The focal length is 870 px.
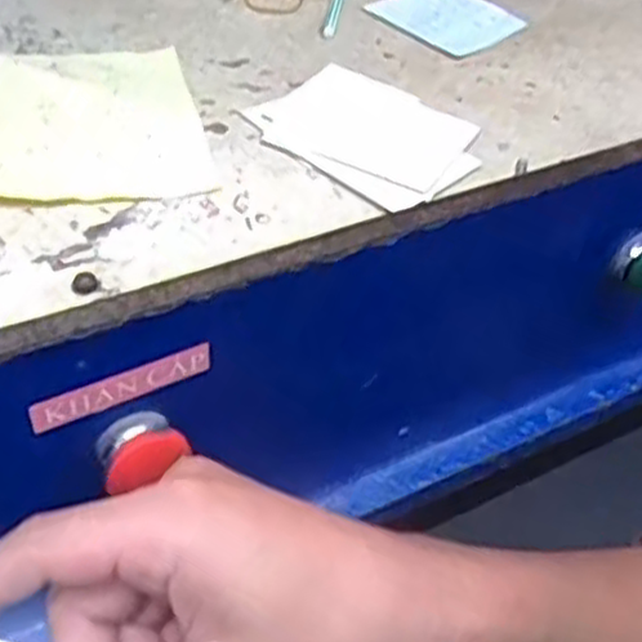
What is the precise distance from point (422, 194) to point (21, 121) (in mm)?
216

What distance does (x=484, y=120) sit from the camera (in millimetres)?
509

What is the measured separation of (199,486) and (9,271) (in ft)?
0.55

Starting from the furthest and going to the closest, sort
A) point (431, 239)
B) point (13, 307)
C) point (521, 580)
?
point (431, 239) → point (13, 307) → point (521, 580)

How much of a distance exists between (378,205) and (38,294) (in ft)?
0.56

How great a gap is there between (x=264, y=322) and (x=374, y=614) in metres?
0.17

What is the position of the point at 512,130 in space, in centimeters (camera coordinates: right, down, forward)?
(10.9, -10.9, 49.6)

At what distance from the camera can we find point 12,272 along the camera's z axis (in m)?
0.37

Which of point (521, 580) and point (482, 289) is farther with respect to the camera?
point (482, 289)

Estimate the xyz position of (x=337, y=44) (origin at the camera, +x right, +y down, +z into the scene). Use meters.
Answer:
(0.010, -0.178, 0.551)

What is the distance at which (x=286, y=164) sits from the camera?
0.45 m

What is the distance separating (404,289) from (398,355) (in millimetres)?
64

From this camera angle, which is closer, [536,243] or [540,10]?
[536,243]

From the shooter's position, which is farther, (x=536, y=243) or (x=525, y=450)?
(x=525, y=450)

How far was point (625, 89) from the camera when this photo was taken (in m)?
0.55

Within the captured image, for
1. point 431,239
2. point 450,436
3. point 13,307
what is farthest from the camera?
point 450,436

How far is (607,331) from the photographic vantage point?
2.032 feet

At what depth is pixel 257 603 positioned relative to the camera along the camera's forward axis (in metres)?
0.25

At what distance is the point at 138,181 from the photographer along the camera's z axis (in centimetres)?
42.6

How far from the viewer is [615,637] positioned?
32.1cm

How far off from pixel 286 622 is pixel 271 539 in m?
0.02

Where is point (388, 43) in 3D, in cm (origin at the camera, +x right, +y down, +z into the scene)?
(4.4, -18.1, 56.0)

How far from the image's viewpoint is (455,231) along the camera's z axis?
16.52 inches
